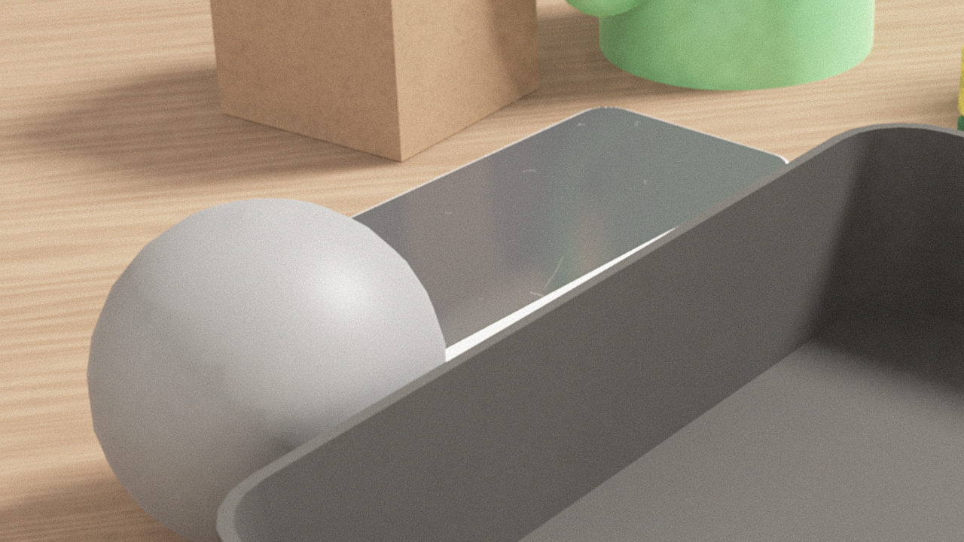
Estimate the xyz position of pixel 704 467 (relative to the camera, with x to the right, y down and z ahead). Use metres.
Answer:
(0.044, 0.039, 0.423)

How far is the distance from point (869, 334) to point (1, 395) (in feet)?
0.62

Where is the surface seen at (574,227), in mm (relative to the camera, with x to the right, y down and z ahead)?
(22, -10, 512)

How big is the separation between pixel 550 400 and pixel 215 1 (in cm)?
23.4

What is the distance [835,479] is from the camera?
1.366 ft

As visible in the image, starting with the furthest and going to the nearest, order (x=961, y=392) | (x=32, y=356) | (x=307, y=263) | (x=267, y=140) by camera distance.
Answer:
(x=267, y=140)
(x=32, y=356)
(x=961, y=392)
(x=307, y=263)

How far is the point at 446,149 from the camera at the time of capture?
0.58m

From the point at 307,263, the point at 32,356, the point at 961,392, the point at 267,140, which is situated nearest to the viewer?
the point at 307,263

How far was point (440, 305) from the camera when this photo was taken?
47.8 centimetres

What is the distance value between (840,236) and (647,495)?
8.6 cm

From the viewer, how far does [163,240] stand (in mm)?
387

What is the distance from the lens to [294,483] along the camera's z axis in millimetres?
348

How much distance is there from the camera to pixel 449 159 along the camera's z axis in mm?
573

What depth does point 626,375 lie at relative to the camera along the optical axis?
41.5cm

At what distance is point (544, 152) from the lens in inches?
21.78

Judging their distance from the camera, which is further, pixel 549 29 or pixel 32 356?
pixel 549 29

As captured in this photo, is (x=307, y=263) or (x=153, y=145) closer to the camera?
(x=307, y=263)

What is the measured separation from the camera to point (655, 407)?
426 millimetres

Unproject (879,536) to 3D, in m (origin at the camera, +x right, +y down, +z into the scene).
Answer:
(0.074, 0.049, 0.398)

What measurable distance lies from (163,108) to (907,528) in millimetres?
290

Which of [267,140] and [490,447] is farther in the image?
[267,140]

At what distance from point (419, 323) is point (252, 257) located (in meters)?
0.03

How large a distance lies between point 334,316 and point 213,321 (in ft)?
0.07
